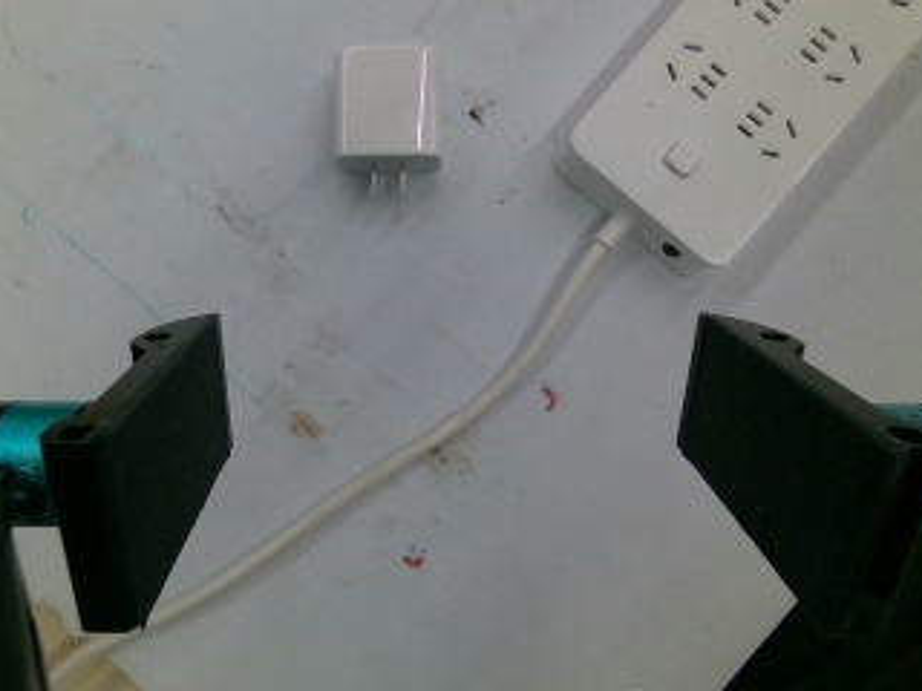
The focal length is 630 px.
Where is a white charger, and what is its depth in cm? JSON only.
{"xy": [384, 73], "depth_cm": 26.6}
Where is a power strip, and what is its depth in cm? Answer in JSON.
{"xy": [753, 76], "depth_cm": 26.0}
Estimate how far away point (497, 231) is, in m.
0.289
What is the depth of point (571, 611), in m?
0.284
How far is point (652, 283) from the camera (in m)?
0.287
